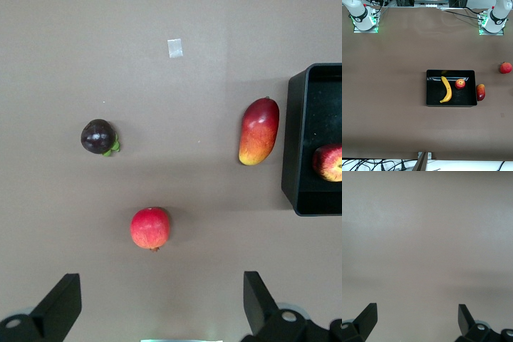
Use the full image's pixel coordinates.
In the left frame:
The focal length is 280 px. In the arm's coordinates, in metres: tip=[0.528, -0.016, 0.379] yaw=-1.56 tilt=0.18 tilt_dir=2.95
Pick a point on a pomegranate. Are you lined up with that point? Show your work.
Pomegranate: at (151, 226)
Where the gripper would land: (182, 154)
Gap right in the picture ≈ -0.057 m
Gap up in the picture ≈ -0.121 m
Picture right, in the arm's axes = (cos(yaw), sin(yaw)) = (cos(-1.56), sin(-1.56)) = (0.011, -1.000)
Picture up, in the arm's axes = (-sin(yaw), cos(yaw)) = (1.000, 0.011)
Move = gap right × picture right + gap up × picture up = -0.057 × (0.011, -1.000) + (-0.121) × (1.000, 0.011) = (-0.122, 0.056) m
New position = tip + move = (0.528, -0.016) + (-0.122, 0.056) = (0.406, 0.040) m
Length of the move = √((-0.122)² + 0.056²) = 0.134 m
Lined up (within 0.02 m)? 0.134 ≥ 0.02, so no
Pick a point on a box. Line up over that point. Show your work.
Box: at (293, 142)
Where the gripper would land: (182, 154)
Gap right in the picture ≈ 0.190 m
Gap up in the picture ≈ 0.029 m
Picture right, in the arm's axes = (cos(yaw), sin(yaw)) = (cos(-1.56), sin(-1.56)) = (0.011, -1.000)
Picture up, in the arm's axes = (-sin(yaw), cos(yaw)) = (1.000, 0.011)
Move = gap right × picture right + gap up × picture up = 0.190 × (0.011, -1.000) + 0.029 × (1.000, 0.011) = (0.031, -0.190) m
New position = tip + move = (0.528, -0.016) + (0.031, -0.190) = (0.559, -0.206) m
Length of the move = √(0.031² + (-0.190)²) = 0.193 m
Lined up to begin with (within 0.02 m)? 0.193 ≥ 0.02, so no
